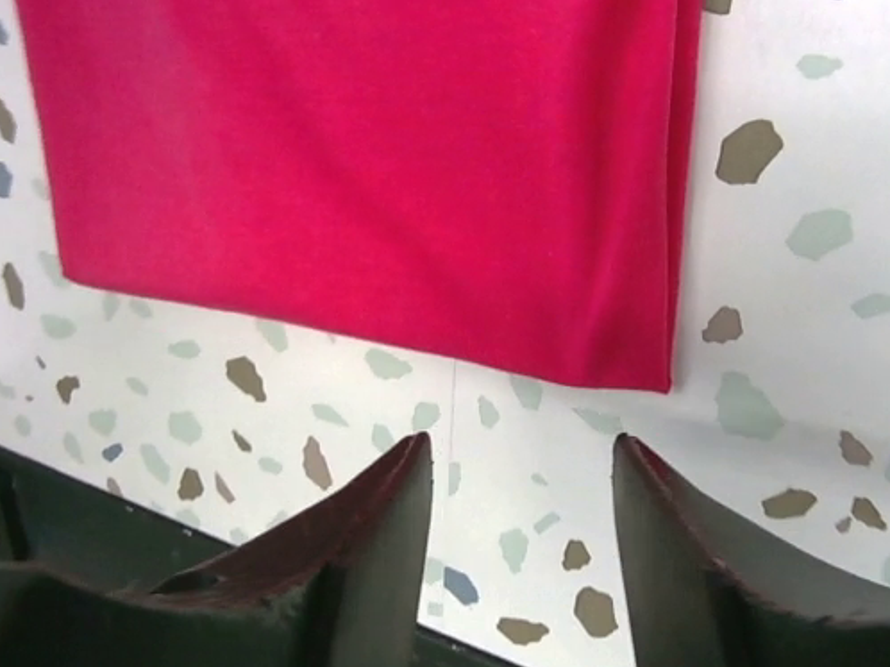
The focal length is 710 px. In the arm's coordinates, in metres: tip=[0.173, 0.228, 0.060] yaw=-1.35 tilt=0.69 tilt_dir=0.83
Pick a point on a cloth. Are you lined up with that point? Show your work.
Cloth: at (408, 138)
Where the gripper would land, going straight down: (594, 386)
Error right in the picture ≈ -0.051 m
Error up in the picture ≈ 0.063 m
Picture right, in the arm's axes = (cos(yaw), sin(yaw)) = (cos(-1.35), sin(-1.35)) = (0.219, -0.976)
Picture up, in the arm's axes = (-sin(yaw), cos(yaw)) = (0.976, 0.219)
Move = error right × picture right + error up × picture up = -0.051 × (0.219, -0.976) + 0.063 × (0.976, 0.219) = (0.050, 0.064) m
Goal = tip + move = (0.173, 0.228) + (0.050, 0.064) = (0.223, 0.292) m
Distance to move = √(0.050² + 0.064²) = 0.081 m
Lined up (within 0.02 m)? 0.081 ≥ 0.02, so no
